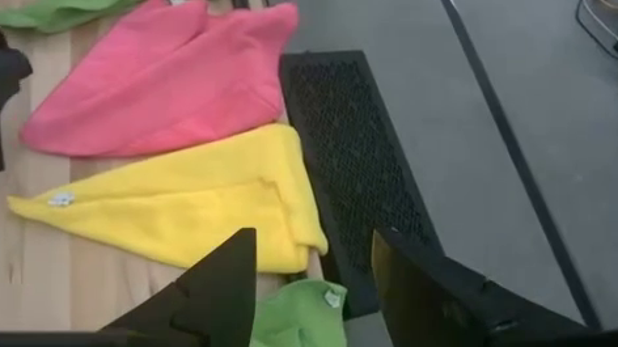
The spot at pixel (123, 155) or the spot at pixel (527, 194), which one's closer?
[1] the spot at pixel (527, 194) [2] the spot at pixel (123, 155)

2

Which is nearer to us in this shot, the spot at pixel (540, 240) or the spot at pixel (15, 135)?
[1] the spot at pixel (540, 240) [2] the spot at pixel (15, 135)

2

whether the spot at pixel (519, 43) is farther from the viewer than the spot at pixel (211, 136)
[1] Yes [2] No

1

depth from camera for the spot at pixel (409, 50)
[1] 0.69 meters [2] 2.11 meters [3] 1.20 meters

2

